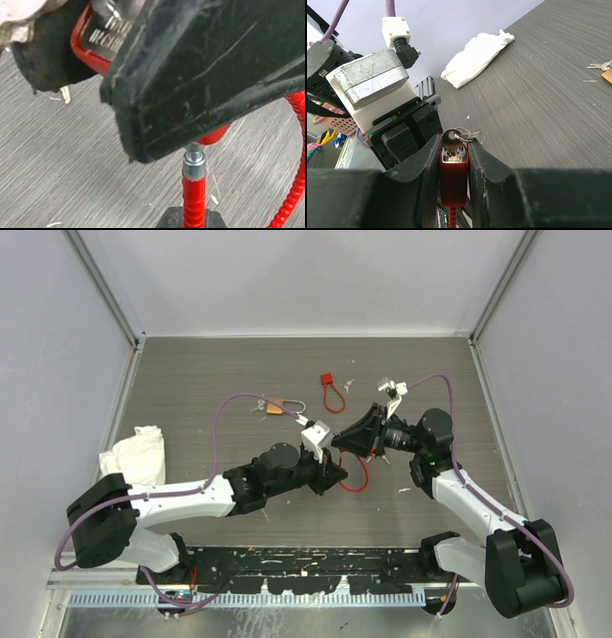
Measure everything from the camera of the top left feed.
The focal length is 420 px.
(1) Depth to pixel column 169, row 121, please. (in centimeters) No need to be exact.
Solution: 5
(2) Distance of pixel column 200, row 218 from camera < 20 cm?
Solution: yes
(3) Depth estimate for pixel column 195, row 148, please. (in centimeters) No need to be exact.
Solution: 10
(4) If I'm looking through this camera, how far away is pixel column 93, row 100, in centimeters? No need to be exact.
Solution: 33
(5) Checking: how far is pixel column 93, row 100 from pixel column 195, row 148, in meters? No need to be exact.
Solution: 0.24
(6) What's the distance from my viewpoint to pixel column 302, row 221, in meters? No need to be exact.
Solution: 0.34
